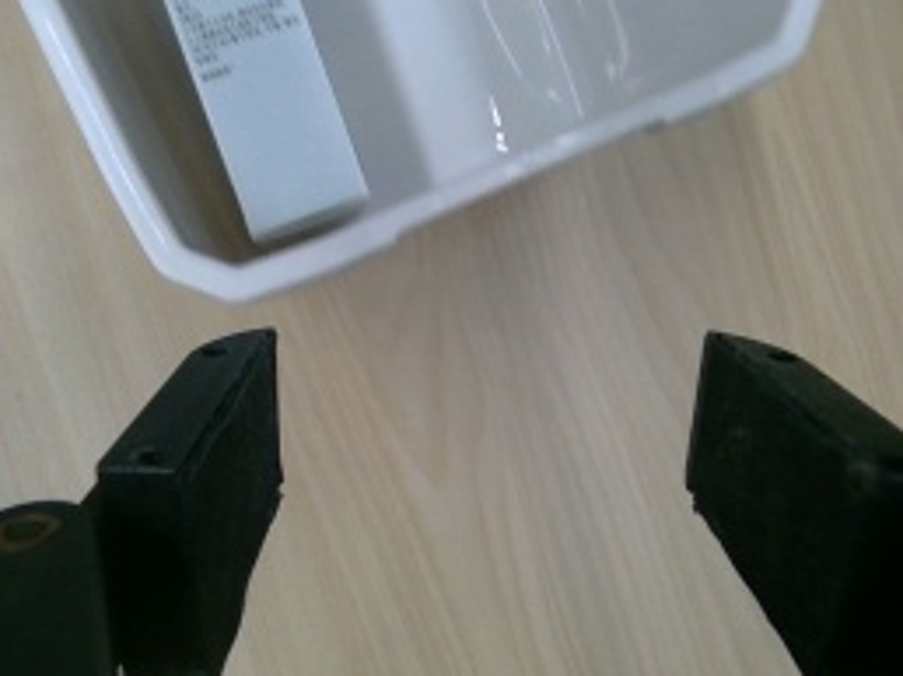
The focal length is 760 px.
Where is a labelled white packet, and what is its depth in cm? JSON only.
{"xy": [250, 64], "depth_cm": 20.4}
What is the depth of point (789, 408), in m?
0.079
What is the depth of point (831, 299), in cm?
33.6
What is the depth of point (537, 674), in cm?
32.1
